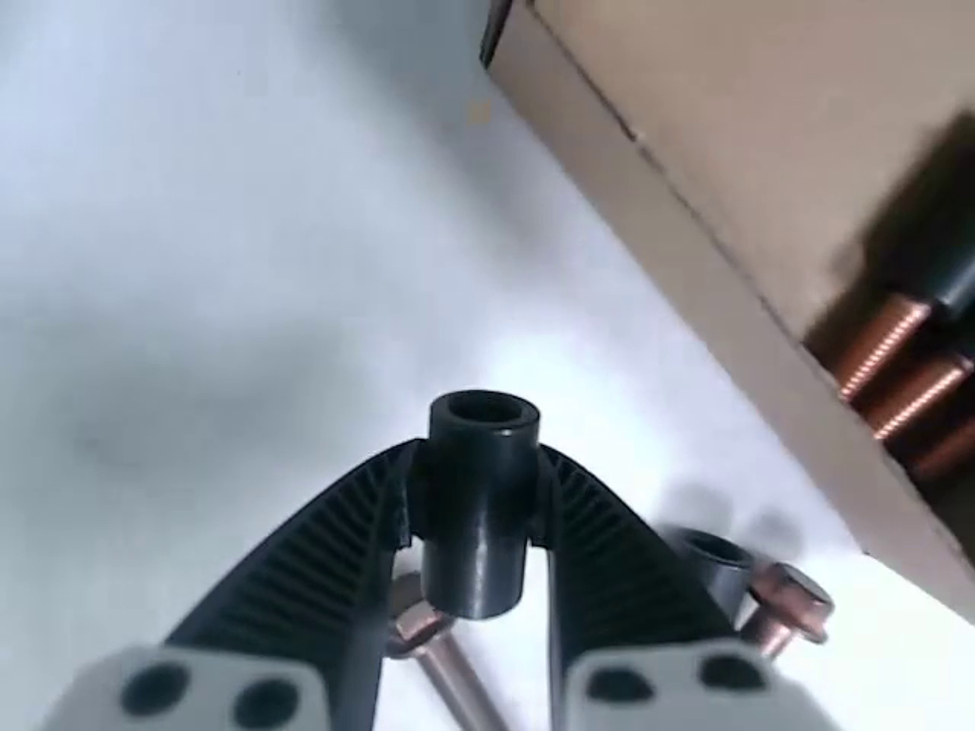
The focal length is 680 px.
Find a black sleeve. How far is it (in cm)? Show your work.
Location: (483, 526)
Endpoints: (469, 619), (478, 390)
Apparent span = √((478 − 469)² + (619 − 390)²) = 229 px
Actual span ≈ 4.2 cm
Depth = focal length × actual span ÷ apparent span = 680 × 4.2 ÷ 229 = 12.5 cm
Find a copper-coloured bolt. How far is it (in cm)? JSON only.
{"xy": [434, 648], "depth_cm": 15.9}
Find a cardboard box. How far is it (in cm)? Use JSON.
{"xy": [640, 200], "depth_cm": 11.6}
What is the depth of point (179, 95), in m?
0.138
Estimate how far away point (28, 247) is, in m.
0.140
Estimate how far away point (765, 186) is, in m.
0.149
